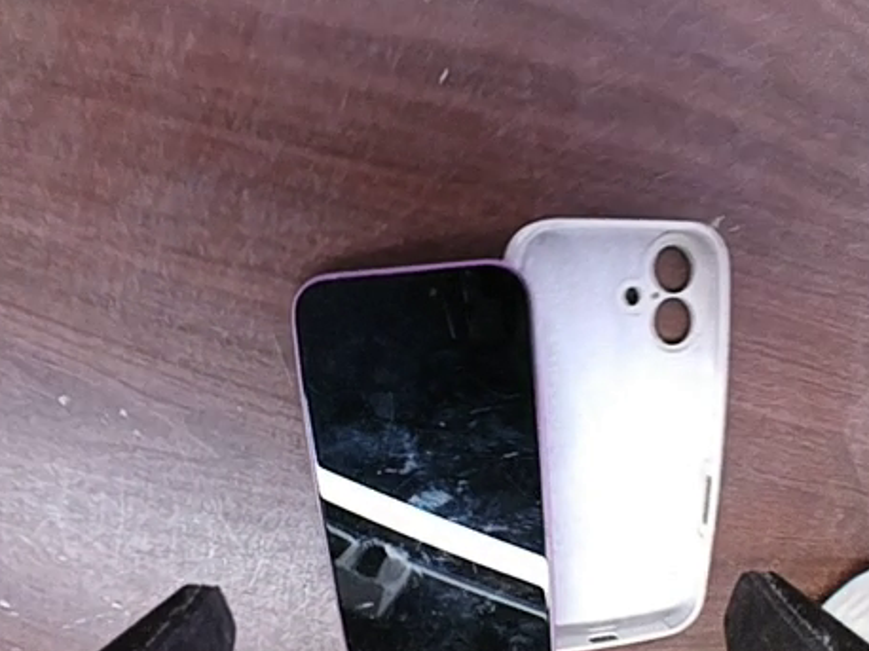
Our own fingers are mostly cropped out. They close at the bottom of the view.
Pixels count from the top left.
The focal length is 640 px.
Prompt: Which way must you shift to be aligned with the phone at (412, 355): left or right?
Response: Left

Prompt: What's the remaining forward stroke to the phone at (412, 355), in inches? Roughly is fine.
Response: 4 inches

